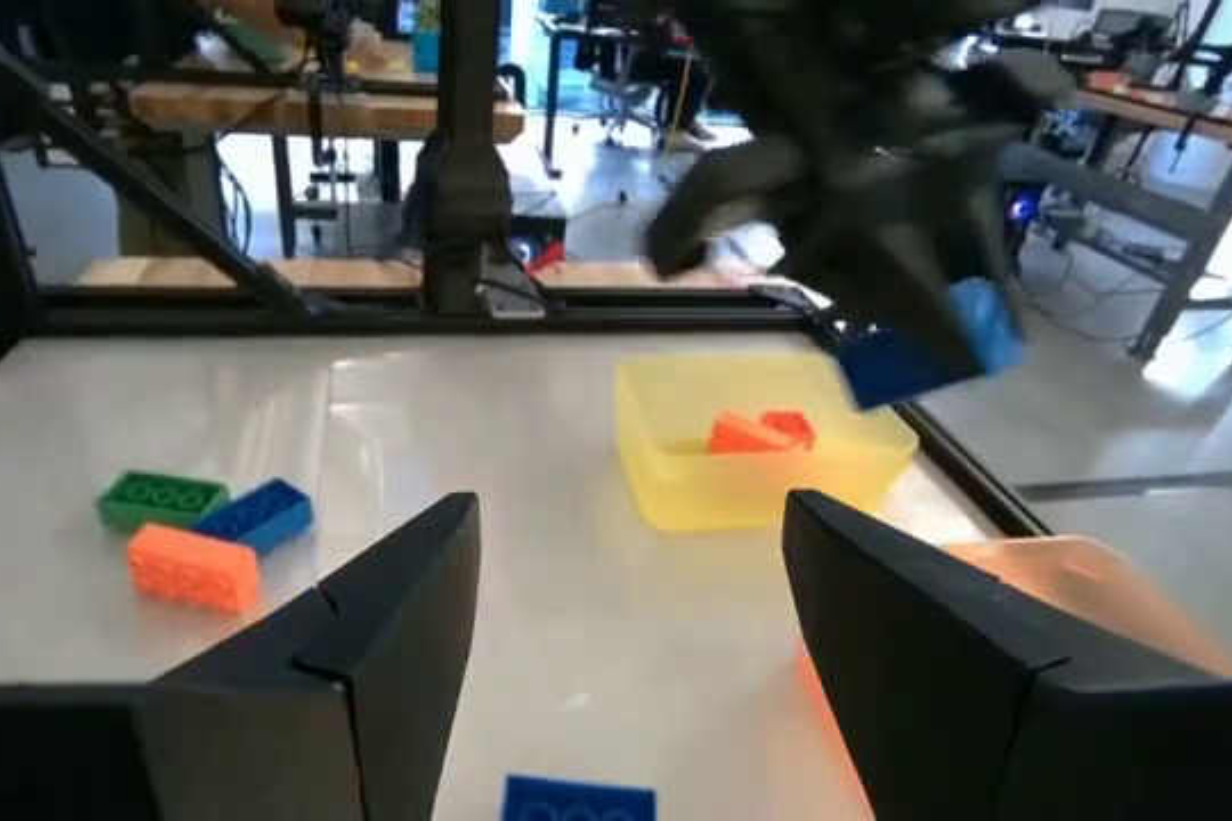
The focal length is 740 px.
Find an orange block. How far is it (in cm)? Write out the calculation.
Location: (190, 568)
Edges: (128, 553), (259, 585)
Apparent size = √((259 - 128)² + (585 - 553)²) = 135 px
Physical size ≈ 6.9 cm
Depth = focal length · physical size / apparent size = 740 · 6.9 / 135 = 37.8 cm
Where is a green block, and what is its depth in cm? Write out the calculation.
Location: (151, 498)
Edges: (96, 501), (227, 501)
Apparent size = 227 - 96 = 131 px
Physical size ≈ 7.1 cm
Depth = focal length · physical size / apparent size = 740 · 7.1 / 131 = 40.1 cm
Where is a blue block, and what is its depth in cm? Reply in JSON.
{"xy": [268, 516], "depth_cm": 42.8}
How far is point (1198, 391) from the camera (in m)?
2.60
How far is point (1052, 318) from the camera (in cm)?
306.0
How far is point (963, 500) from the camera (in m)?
0.54
